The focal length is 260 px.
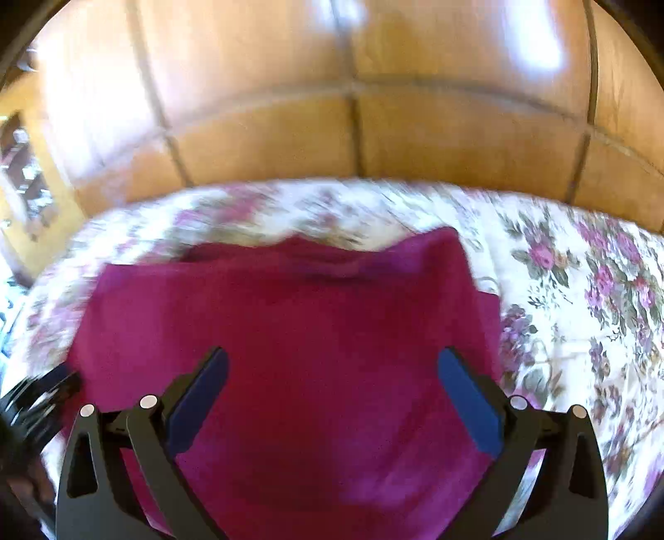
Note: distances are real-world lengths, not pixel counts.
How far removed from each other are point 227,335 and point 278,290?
0.05 meters

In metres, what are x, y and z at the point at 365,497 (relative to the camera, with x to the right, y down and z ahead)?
(0.017, 0.110, 0.093)

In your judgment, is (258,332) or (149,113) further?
(149,113)

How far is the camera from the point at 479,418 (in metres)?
0.07

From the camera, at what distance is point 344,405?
12.2 centimetres

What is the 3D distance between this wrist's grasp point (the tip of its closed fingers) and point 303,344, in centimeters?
2.4

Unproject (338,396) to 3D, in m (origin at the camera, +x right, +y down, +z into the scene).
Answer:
(0.003, 0.062, 0.125)

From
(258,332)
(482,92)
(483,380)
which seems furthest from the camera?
(482,92)

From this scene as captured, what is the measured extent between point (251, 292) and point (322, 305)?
52 mm

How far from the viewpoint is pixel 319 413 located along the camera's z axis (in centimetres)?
12.1

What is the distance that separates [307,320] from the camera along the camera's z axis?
0.15m

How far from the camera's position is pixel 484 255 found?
0.19 meters

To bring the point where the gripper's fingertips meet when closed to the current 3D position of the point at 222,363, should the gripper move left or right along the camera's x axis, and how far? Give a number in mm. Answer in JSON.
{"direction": "left", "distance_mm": 48}

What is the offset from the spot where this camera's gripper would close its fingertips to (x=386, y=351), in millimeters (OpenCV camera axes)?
(28, 3, 6)

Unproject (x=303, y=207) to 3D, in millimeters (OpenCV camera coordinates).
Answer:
(-32, -79, 271)

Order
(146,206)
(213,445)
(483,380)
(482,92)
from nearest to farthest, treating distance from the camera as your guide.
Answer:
(483,380) → (213,445) → (482,92) → (146,206)

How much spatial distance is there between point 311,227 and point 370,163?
203 millimetres

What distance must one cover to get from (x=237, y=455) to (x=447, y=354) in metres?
0.12

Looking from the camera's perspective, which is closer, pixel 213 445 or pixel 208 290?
pixel 213 445

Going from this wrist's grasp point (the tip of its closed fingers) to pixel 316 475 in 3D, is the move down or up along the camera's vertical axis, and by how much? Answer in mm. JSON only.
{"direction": "down", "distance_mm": 63}

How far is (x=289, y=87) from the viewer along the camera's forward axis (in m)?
0.30

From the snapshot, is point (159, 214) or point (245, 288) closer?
point (245, 288)

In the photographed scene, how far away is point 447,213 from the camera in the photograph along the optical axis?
23.0cm

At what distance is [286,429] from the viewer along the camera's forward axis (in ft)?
0.39

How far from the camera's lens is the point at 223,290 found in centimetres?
17.4

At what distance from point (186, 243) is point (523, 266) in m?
0.36

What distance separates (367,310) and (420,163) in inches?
12.06
